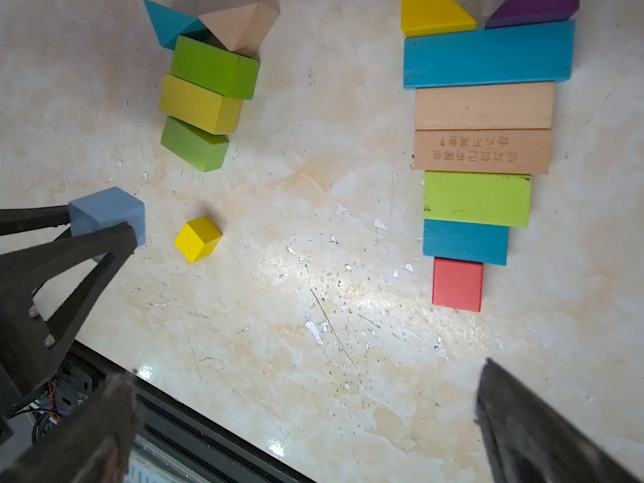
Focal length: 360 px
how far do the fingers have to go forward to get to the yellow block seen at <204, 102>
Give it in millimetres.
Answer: 215 mm.
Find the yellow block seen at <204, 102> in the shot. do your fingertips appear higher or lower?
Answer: Lower.
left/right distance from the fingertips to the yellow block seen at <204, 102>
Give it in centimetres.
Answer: Left by 8.3 cm.
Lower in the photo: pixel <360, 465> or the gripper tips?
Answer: Pixel <360, 465>.
